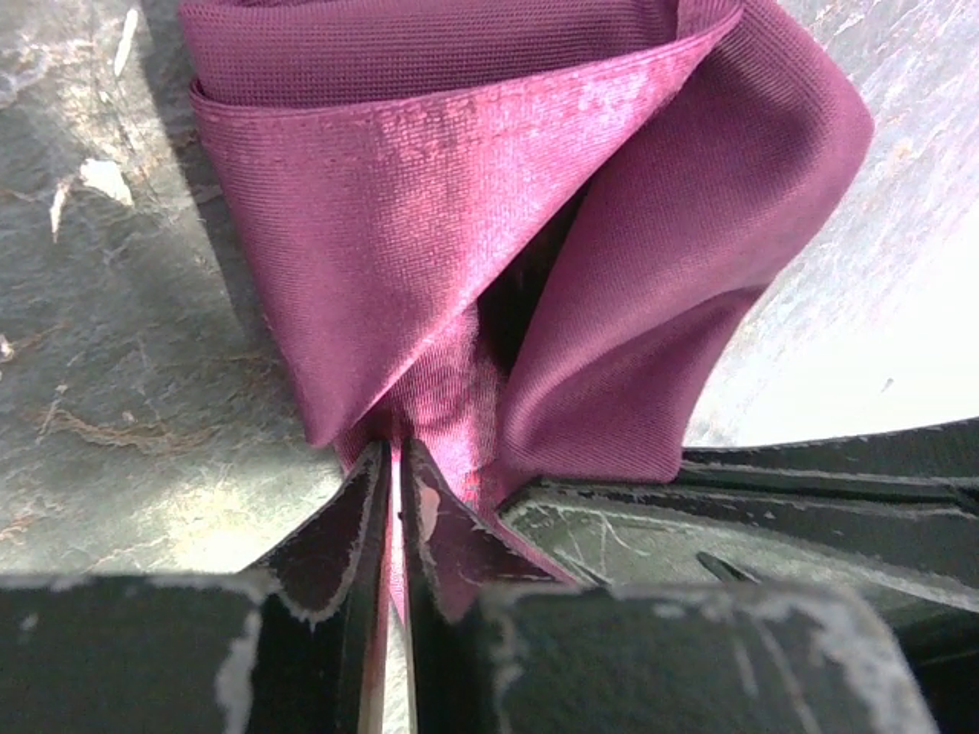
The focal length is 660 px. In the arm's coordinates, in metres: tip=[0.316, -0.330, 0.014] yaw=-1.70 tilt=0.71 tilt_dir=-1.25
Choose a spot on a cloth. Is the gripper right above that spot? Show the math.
Cloth: at (533, 176)
Where the gripper would land: (380, 440)
Gap right in the picture ≈ 0.008 m
Gap up in the picture ≈ 0.067 m
Picture right, in the arm's axes = (cos(yaw), sin(yaw)) = (cos(-1.70), sin(-1.70)) = (-0.129, -0.992)
Picture up, in the arm's axes = (-sin(yaw), cos(yaw)) = (0.992, -0.129)
Move = gap right × picture right + gap up × picture up = 0.008 × (-0.129, -0.992) + 0.067 × (0.992, -0.129) = (0.065, -0.017) m
New position = tip + move = (0.316, -0.330) + (0.065, -0.017) = (0.381, -0.347) m
Distance to move = √(0.065² + (-0.017)²) = 0.067 m
Lined up (within 0.02 m)? 0.067 ≥ 0.02, so no
